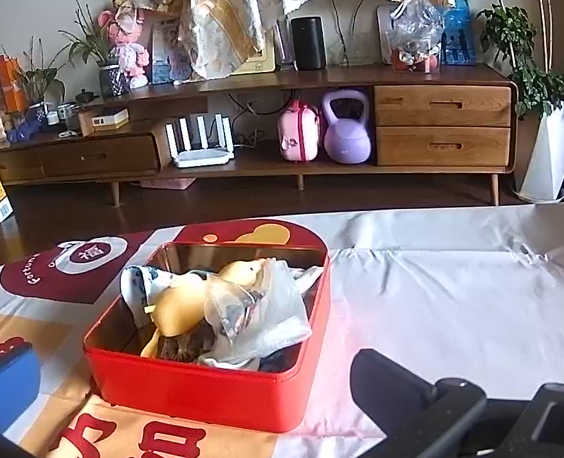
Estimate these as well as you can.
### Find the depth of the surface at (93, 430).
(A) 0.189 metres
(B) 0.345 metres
B

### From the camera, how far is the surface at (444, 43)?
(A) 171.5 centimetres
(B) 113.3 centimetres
A

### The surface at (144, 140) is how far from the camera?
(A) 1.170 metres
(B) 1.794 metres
B

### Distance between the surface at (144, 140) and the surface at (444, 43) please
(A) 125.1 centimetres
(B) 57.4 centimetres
A

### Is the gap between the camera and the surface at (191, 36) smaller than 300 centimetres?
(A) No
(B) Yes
B

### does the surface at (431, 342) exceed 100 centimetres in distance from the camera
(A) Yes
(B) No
B

